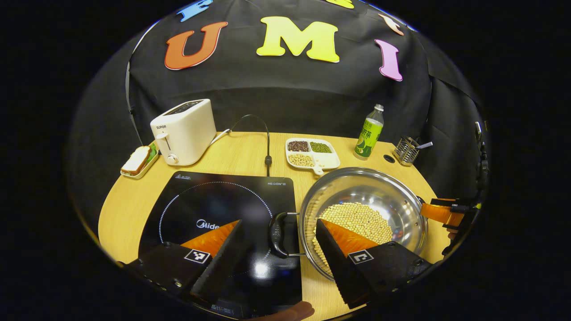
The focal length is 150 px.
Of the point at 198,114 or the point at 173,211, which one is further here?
the point at 198,114

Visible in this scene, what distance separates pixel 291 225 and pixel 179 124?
338 mm

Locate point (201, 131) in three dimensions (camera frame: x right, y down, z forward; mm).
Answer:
(-246, -103, 364)

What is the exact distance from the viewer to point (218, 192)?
0.231m

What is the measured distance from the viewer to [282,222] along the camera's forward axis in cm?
18.2

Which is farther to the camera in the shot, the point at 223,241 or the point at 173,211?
the point at 173,211

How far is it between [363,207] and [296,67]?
596mm

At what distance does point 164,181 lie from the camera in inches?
10.95

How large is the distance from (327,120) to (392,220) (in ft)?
1.806

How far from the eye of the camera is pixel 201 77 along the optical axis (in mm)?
418

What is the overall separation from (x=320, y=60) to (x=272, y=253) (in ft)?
2.326

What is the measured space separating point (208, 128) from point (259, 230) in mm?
394

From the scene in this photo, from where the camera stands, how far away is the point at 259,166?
1.204ft

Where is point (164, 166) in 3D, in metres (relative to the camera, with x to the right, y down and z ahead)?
(-0.366, 0.014, 0.324)

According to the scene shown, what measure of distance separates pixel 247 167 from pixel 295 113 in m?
0.374

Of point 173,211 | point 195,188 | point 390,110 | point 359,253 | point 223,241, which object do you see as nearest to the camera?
point 359,253

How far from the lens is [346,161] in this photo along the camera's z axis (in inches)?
16.07

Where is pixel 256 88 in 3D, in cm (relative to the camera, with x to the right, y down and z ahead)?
(-11.2, -33.9, 50.1)

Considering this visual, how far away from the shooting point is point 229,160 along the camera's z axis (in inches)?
14.94

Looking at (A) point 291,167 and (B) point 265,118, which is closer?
(A) point 291,167

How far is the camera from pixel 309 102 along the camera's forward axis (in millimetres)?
561

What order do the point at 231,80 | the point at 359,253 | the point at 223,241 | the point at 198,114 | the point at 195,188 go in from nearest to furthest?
the point at 359,253 → the point at 223,241 → the point at 195,188 → the point at 198,114 → the point at 231,80

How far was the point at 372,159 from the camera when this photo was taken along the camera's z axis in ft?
1.400
